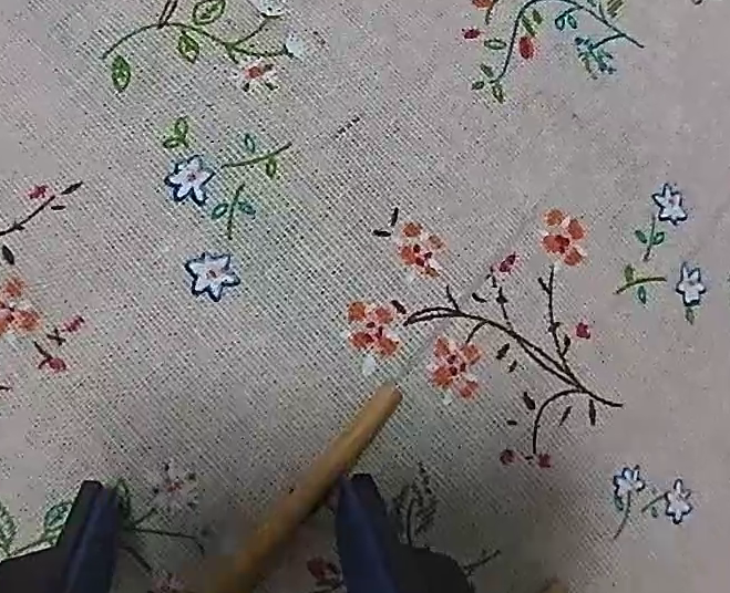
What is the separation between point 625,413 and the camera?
0.447ft

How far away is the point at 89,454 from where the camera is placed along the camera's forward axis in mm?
116

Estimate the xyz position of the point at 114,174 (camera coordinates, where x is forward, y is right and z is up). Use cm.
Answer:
(12.2, -4.7, 2.4)

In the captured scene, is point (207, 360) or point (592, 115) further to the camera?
point (592, 115)

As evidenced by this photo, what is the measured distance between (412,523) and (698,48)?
0.436 feet

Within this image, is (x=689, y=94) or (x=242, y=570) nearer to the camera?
(x=242, y=570)

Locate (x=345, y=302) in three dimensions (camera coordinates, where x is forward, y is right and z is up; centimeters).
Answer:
(12.7, -0.4, -0.1)

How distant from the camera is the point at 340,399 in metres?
0.125

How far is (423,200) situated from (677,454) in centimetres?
7.9

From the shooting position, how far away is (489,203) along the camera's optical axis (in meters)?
0.135

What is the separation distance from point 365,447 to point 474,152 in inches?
2.45

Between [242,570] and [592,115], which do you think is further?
[592,115]

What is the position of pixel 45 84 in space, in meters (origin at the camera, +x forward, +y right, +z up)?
(0.122, -0.062, 0.044)

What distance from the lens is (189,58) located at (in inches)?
5.01

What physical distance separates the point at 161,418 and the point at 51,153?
0.184 feet

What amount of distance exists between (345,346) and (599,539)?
6.9cm

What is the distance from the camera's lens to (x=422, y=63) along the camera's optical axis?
0.136m

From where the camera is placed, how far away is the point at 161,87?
4.95 inches

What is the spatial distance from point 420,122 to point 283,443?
6.8 cm

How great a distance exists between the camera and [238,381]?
12.2 centimetres

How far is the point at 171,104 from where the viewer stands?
12.6 centimetres
